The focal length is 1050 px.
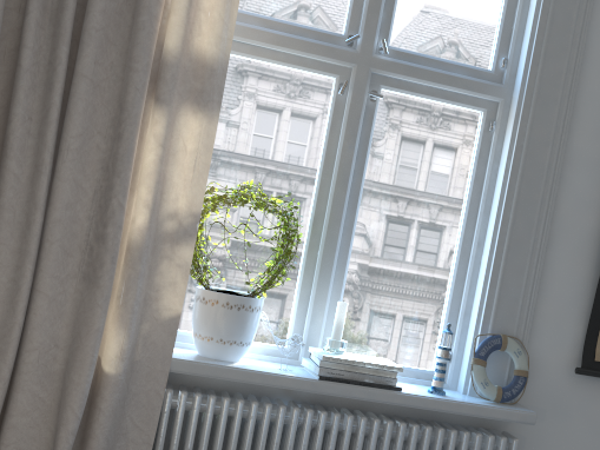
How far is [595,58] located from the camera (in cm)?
350

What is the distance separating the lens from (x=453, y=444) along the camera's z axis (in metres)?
3.30

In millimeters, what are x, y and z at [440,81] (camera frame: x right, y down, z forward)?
(469, -478, 3500)

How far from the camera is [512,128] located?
3.47 meters

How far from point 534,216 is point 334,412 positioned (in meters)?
0.94

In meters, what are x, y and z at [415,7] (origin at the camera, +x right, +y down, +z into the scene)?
(0.39, -0.73, 3.54)

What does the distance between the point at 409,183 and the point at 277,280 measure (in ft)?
1.88

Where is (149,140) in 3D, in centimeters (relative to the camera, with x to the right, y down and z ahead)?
(-42, -24, 305)

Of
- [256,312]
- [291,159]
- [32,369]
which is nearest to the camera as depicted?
[32,369]

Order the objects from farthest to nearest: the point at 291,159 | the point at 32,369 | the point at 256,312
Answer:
the point at 291,159 > the point at 256,312 > the point at 32,369

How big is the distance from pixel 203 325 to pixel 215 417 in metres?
0.32

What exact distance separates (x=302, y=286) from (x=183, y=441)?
0.63 metres

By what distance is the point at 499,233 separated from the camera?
3.45 metres

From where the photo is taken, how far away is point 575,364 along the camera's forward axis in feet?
11.5

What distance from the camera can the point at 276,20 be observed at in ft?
11.3

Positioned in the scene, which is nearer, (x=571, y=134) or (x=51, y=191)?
(x=51, y=191)

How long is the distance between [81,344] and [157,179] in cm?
51

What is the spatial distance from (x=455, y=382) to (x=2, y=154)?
5.29ft

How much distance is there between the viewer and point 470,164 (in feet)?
11.7

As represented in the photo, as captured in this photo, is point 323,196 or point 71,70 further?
point 323,196

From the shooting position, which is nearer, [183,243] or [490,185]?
[183,243]

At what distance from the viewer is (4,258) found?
2983 mm

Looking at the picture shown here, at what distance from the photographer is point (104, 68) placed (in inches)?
120
